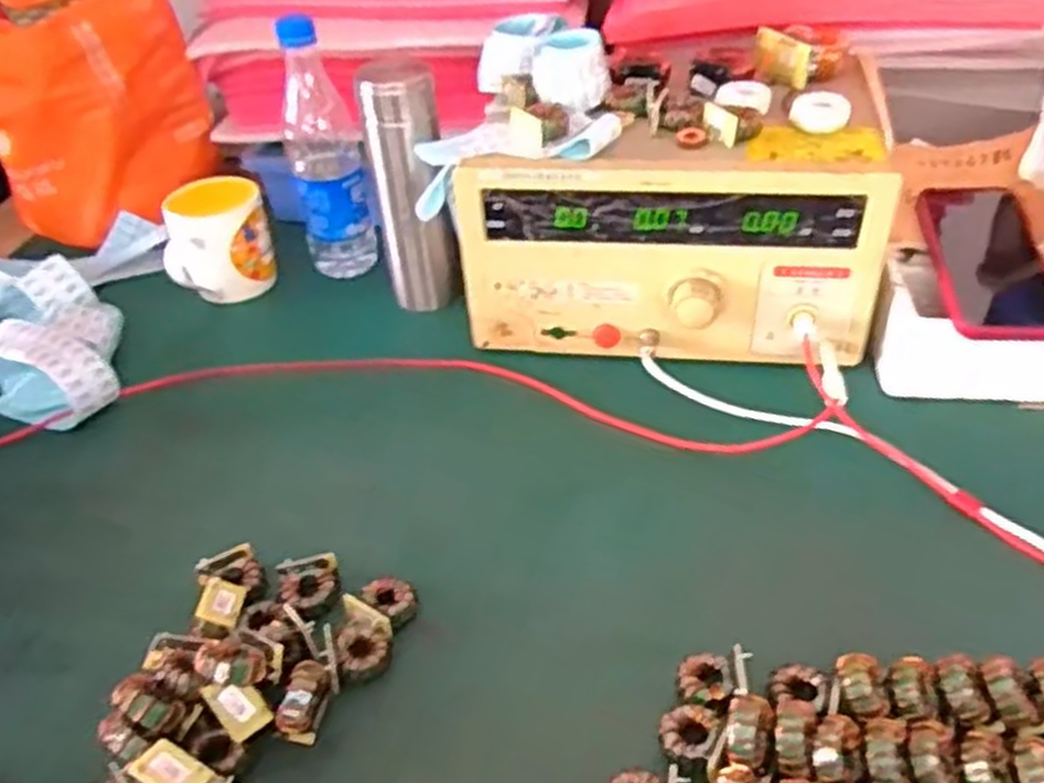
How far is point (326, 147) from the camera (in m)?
0.768
